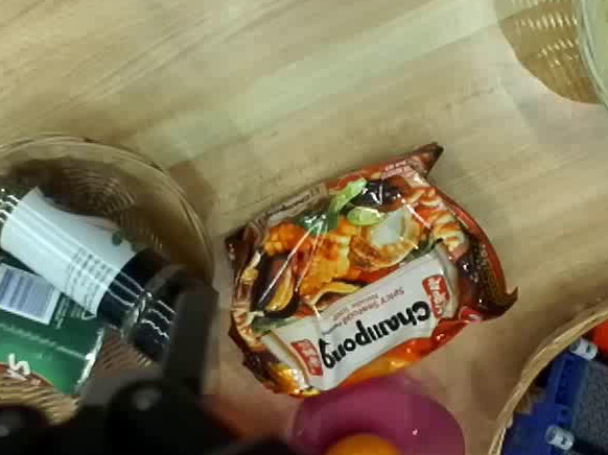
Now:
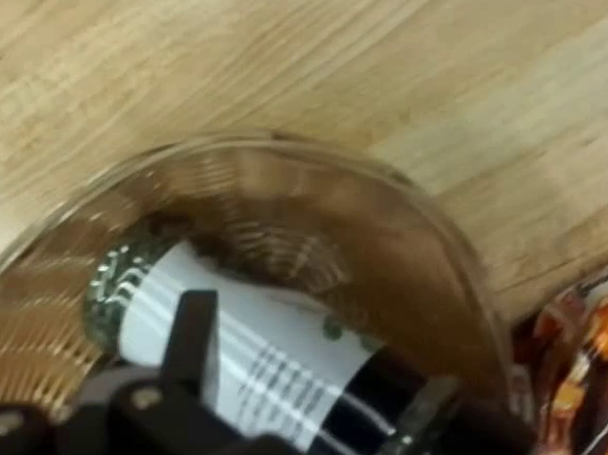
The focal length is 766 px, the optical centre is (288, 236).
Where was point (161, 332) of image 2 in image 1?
[24, 238]
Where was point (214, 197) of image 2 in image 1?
[55, 159]
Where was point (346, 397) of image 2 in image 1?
[121, 273]
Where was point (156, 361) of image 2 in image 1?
[21, 252]
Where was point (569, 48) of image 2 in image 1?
[265, 81]
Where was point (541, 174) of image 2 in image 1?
[250, 150]
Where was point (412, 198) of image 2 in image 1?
[162, 177]
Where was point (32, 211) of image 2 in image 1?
out of view
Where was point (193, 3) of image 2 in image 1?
[42, 39]
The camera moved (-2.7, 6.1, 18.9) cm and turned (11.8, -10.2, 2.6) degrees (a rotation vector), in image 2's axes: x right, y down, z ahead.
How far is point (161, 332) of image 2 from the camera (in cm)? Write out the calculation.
Match in image 1: (24, 238)
Lens distortion: small
Without the rotation = (24, 238) rotated by (-11.8, 10.2, -2.6) degrees = (169, 404)
Disparity in y = 404 - 332 = 72 px
Pixels from centre = 404 - 236 = 168 px
Depth = (focal length * move down - pixels from centre * move ahead) / disparity = (766 * 6.1 - 168 * 18.9) / 72 = (4672.6 - 3175.2) / 72 = 1497.4 / 72 = 20.8 cm
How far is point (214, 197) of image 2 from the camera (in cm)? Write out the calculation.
Match in image 1: (55, 159)
Lens distortion: small
Without the rotation = (55, 159) rotated by (-11.8, 10.2, -2.6) degrees = (198, 325)
Disparity in y = 325 - 197 = 128 px
Pixels from centre = 325 - 236 = 89 px
Depth = (focal length * move down - pixels from centre * move ahead) / disparity = (766 * 6.1 - 89 * 18.9) / 128 = (4672.6 - 1682.1) / 128 = 2990.5 / 128 = 23.4 cm
